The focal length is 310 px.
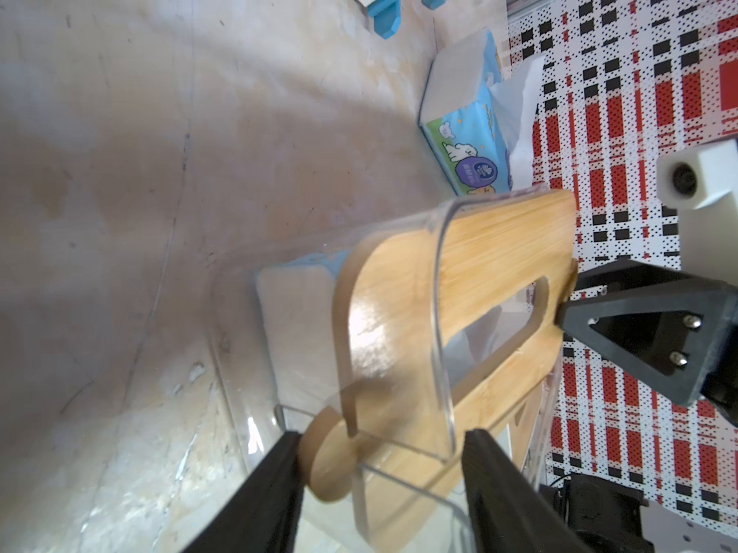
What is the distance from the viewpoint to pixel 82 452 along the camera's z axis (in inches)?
3.99

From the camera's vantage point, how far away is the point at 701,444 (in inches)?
20.66

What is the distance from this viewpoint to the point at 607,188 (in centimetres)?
56.8

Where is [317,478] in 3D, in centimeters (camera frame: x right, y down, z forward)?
(-1.3, 4.8, 8.0)

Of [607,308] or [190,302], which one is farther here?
[607,308]

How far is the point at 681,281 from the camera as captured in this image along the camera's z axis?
169 mm

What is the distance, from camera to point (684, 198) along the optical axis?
18.7 centimetres

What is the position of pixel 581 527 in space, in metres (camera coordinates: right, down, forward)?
(0.233, 0.258, 0.331)

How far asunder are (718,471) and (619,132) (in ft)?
1.934

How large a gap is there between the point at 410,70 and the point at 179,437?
0.295 m

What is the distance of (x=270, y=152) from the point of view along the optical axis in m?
0.158

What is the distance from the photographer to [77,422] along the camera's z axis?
3.97 inches

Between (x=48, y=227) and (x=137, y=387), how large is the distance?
0.179ft

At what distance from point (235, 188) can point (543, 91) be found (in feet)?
2.309

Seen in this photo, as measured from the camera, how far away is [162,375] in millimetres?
119

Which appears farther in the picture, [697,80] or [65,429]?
[697,80]

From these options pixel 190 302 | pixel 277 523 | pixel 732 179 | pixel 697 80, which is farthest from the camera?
pixel 697 80

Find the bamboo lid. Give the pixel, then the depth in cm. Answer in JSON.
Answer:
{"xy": [487, 258], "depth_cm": 11.5}
